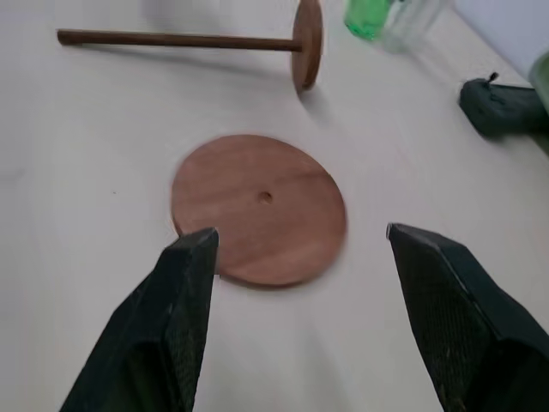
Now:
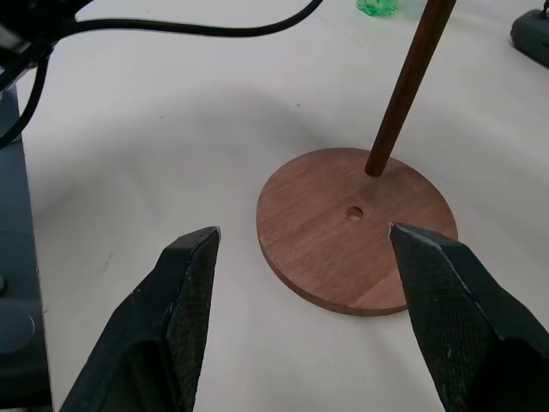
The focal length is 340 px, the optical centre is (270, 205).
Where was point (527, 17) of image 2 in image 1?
[475, 83]
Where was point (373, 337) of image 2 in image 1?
[238, 304]
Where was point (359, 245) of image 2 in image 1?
[257, 225]
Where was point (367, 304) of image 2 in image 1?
[243, 275]
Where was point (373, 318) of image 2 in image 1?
[245, 289]
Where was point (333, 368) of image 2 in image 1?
hidden
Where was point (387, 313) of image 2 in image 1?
[258, 288]
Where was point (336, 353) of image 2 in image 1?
hidden
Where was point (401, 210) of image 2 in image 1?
[305, 207]
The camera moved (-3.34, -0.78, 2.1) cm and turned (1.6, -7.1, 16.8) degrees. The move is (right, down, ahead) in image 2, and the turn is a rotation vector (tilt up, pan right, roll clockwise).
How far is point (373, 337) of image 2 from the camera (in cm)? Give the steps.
Same point in image 1: (238, 304)
Lens distortion: small
With the camera's turn undone = (238, 304) rotated by (-1.6, 7.1, -16.8) degrees = (311, 313)
Shift in x = 311 - 373 = -62 px
Pixels from centre = 311 - 270 = 41 px
Depth = (focal length × move right - pixels from centre × move ahead) / shift = (340 × (-3.34) - 41 × 2.1) / (-62) = (-1135.6 - 86.1) / (-62) = -1221.7 / (-62) = 19.7 cm
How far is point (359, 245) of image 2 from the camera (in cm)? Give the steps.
Same point in image 1: (257, 225)
Lens distortion: small
With the camera's turn undone = (257, 225) rotated by (-1.6, 7.1, -16.8) degrees = (306, 231)
Shift in x = 306 - 359 = -53 px
Pixels from centre = 306 - 270 = 36 px
Depth = (focal length × move right - pixels from centre × move ahead) / shift = (340 × (-3.34) - 36 × 2.1) / (-53) = (-1135.6 - 75.6) / (-53) = -1211.2 / (-53) = 22.9 cm
